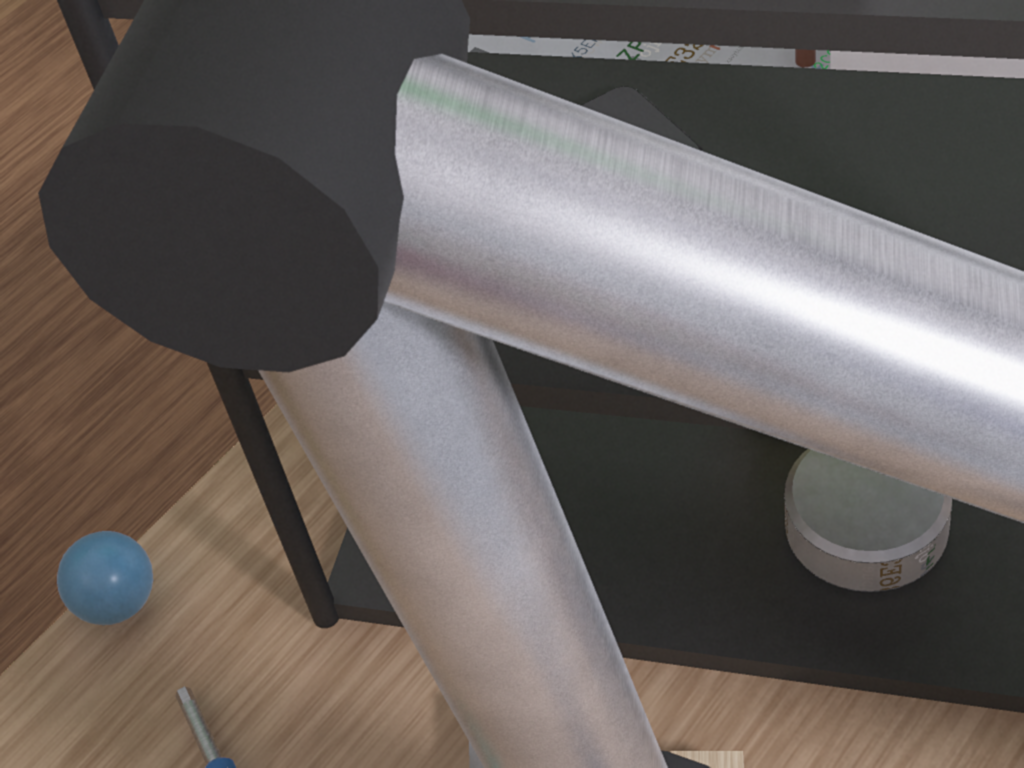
the can at column 862, row 524 depth value - 0.864 metres.
measured distance the spot at pixel column 61, row 122 to the spot at pixel column 994, row 65 - 0.746 metres.
the ball at column 105, row 578 distance to camera - 0.912 metres.
the spot at pixel column 755, row 123 depth value - 0.818 metres.
distance between the spot at pixel column 981, row 593 and the can at column 862, row 524 - 0.072 metres.
depth at the spot at pixel column 152, row 159 - 0.330 metres.
the spot at pixel column 981, row 593 or the spot at pixel column 61, row 122 in front - The spot at pixel column 981, row 593.
depth excess of the spot at pixel column 124, row 522 over the spot at pixel column 575, row 69 - 0.532 metres.
